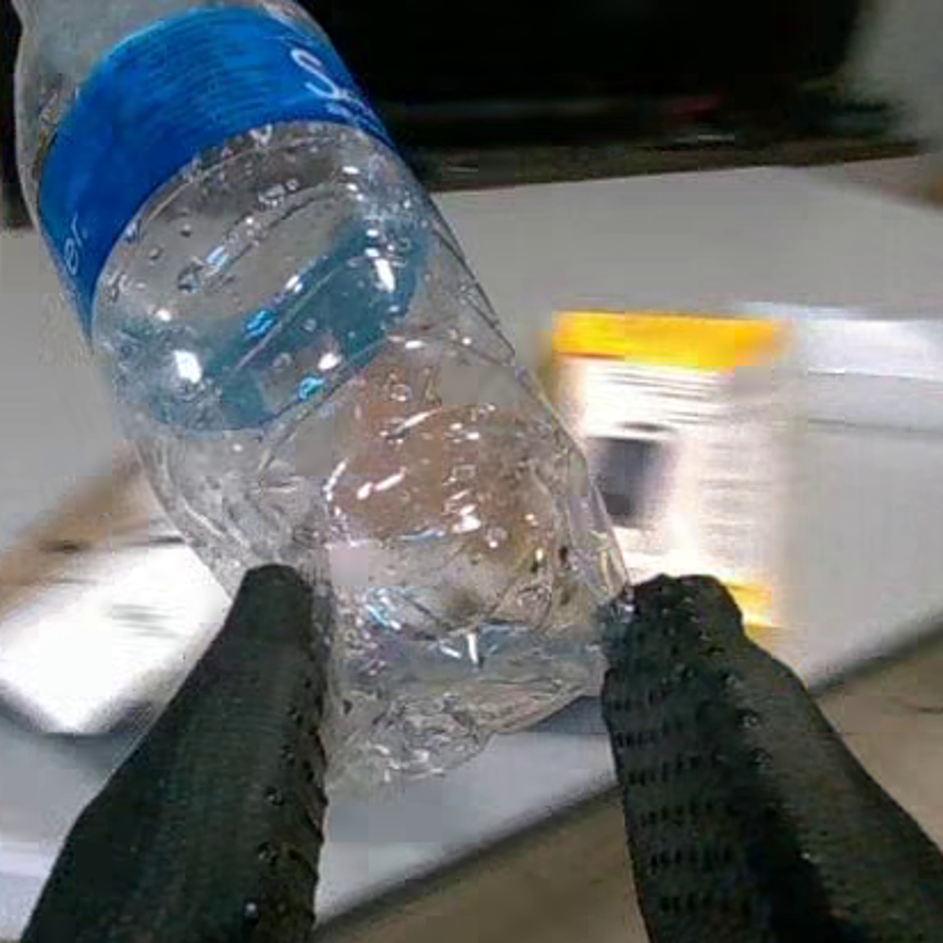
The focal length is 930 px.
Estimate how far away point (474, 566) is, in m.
0.100
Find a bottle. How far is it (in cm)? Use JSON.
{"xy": [291, 326], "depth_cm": 11.1}
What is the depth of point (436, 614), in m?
0.101
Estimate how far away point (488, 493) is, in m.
0.103
